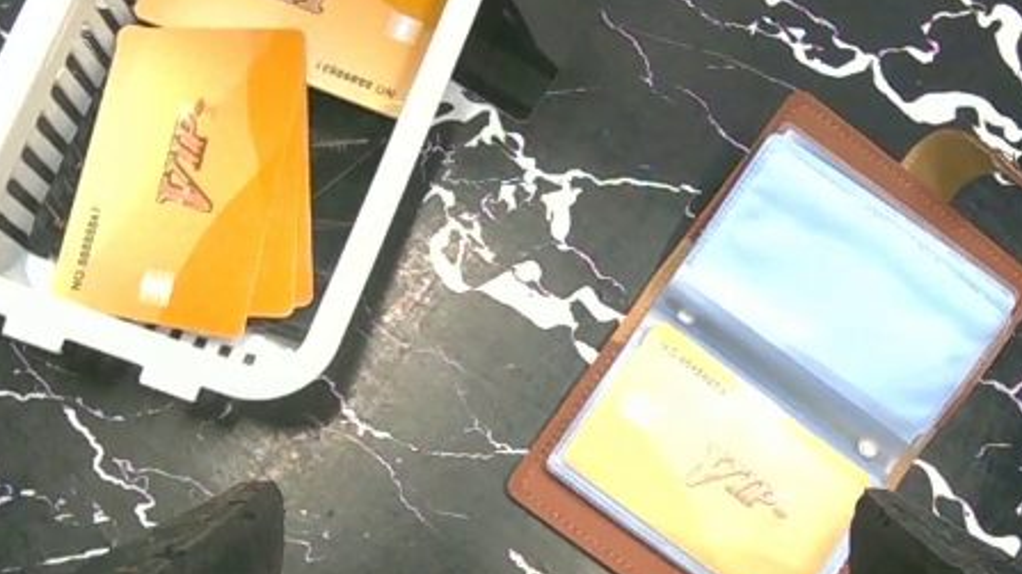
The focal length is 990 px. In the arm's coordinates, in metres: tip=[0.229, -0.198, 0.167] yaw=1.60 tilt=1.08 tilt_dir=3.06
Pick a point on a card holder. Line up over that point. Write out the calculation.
Card holder: pixel (826, 314)
Spot straight below the gripper: (464, 546)
Error right in the picture ≈ 0.108 m
Error up in the picture ≈ 0.071 m
Picture right, in the arm's axes = (cos(yaw), sin(yaw)) = (cos(1.60), sin(1.60)) = (-0.029, 1.000)
Picture up, in the arm's axes = (-sin(yaw), cos(yaw)) = (-1.000, -0.029)
Move = error right × picture right + error up × picture up = 0.108 × (-0.029, 1.000) + 0.071 × (-1.000, -0.029) = (-0.074, 0.106) m
Goal = tip + move = (0.229, -0.198) + (-0.074, 0.106) = (0.155, -0.092) m
Distance to move = √((-0.074)² + 0.106²) = 0.129 m
Lined up before moving (within 0.02 m)? 0.129 ≥ 0.02, so no
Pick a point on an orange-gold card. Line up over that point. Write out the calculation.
Orange-gold card: pixel (186, 181)
Spot straight below the gripper: (464, 546)
Error right in the picture ≈ -0.084 m
Error up in the picture ≈ 0.102 m
Picture right, in the arm's axes = (cos(yaw), sin(yaw)) = (cos(1.60), sin(1.60)) = (-0.029, 1.000)
Picture up, in the arm's axes = (-sin(yaw), cos(yaw)) = (-1.000, -0.029)
Move = error right × picture right + error up × picture up = -0.084 × (-0.029, 1.000) + 0.102 × (-1.000, -0.029) = (-0.100, -0.087) m
Goal = tip + move = (0.229, -0.198) + (-0.100, -0.087) = (0.129, -0.285) m
Distance to move = √((-0.100)² + (-0.087)²) = 0.133 m
Lined up before moving (within 0.02 m)? 0.133 ≥ 0.02, so no
